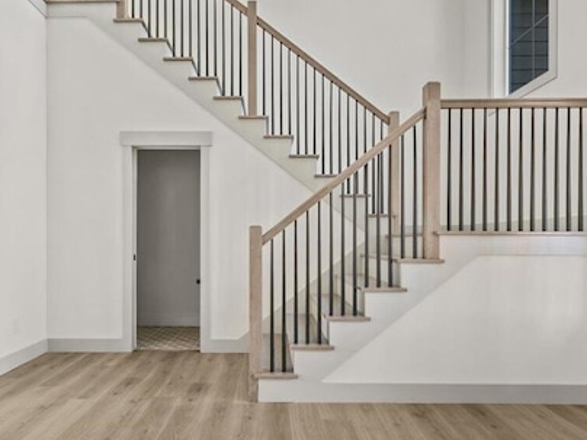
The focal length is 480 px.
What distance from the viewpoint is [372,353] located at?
3459 mm

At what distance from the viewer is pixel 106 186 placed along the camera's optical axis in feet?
16.2

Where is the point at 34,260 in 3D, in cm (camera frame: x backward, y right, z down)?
(-455, -257, 40)

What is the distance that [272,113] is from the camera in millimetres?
5231

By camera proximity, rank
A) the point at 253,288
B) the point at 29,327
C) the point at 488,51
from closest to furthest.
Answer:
the point at 253,288 < the point at 29,327 < the point at 488,51

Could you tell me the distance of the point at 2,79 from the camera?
406 cm

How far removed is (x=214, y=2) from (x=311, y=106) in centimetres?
157

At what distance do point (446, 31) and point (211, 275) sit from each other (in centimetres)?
398

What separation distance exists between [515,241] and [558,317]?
2.06 feet

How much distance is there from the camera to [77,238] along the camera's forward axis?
4.88 m

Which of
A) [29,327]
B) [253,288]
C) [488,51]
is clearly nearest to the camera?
[253,288]

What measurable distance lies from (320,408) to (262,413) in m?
0.41

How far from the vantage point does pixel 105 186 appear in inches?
194

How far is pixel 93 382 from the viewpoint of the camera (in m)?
3.74

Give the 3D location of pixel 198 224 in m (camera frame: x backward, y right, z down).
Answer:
(-6.43, -1.30, 0.07)

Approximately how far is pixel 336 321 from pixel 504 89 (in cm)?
362

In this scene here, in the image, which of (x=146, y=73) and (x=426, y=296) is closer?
(x=426, y=296)

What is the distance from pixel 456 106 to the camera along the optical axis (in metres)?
3.64

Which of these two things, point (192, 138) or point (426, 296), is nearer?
point (426, 296)

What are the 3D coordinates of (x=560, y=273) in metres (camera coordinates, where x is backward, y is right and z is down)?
(-3.55, 1.90, 0.39)

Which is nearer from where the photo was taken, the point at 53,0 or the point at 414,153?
the point at 414,153

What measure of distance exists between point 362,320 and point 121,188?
2935 millimetres

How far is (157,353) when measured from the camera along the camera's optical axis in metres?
4.82
